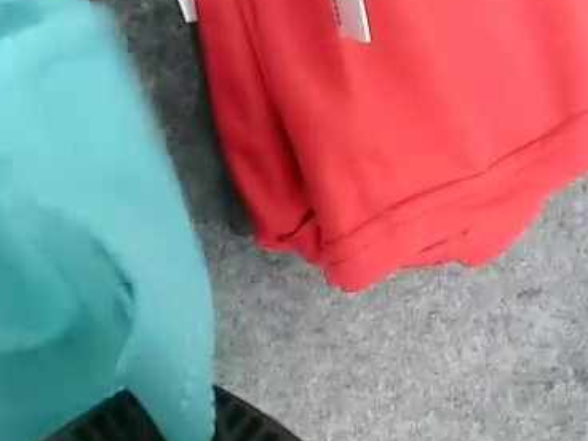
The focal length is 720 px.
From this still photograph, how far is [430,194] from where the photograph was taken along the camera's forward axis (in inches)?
9.89

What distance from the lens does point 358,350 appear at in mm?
286

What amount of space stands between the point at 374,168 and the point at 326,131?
2.5cm

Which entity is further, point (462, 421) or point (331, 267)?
point (462, 421)

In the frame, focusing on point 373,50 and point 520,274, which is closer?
point 373,50

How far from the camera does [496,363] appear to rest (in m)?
0.310

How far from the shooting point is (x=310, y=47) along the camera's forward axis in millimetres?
217

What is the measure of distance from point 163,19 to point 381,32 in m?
0.077

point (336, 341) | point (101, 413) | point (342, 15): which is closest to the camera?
point (101, 413)

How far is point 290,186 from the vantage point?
22.9 cm

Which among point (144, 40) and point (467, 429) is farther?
point (467, 429)

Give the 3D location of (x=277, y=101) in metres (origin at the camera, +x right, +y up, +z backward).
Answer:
(-0.005, 0.036, -0.222)

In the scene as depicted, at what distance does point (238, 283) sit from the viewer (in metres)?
0.267

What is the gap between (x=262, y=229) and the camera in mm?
234

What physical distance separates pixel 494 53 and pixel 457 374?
12.9cm

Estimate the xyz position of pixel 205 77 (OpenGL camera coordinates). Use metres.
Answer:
(-0.032, 0.051, -0.263)

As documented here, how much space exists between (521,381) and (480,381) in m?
0.021

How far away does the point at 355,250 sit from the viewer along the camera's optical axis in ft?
0.734

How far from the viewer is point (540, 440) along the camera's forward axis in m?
0.318

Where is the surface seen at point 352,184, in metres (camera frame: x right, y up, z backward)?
(0.018, 0.011, -0.227)

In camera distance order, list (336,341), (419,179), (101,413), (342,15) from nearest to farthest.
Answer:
(101,413)
(342,15)
(419,179)
(336,341)
